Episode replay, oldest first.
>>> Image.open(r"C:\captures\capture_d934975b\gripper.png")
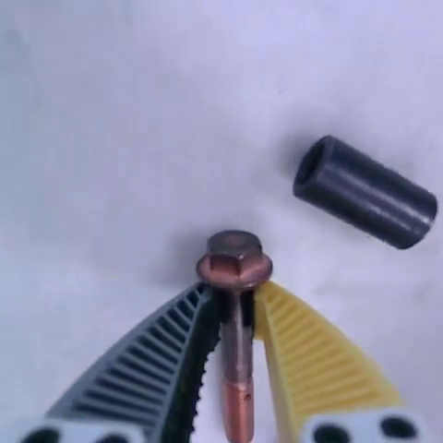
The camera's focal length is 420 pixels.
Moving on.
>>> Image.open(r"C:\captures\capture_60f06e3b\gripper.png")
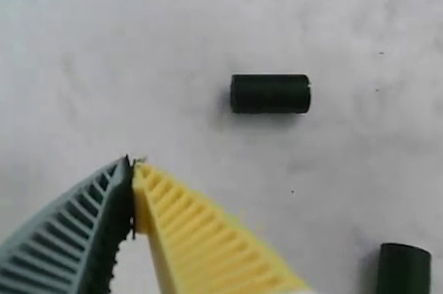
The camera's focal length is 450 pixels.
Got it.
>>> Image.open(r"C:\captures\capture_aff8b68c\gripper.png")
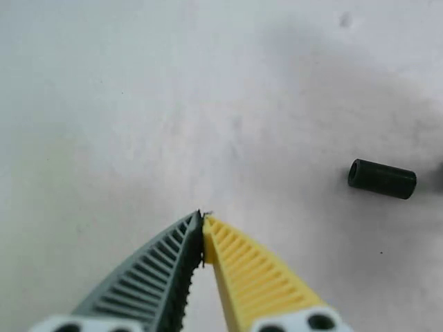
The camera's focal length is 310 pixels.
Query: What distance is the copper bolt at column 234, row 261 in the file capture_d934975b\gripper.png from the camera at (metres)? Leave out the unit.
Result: 0.111
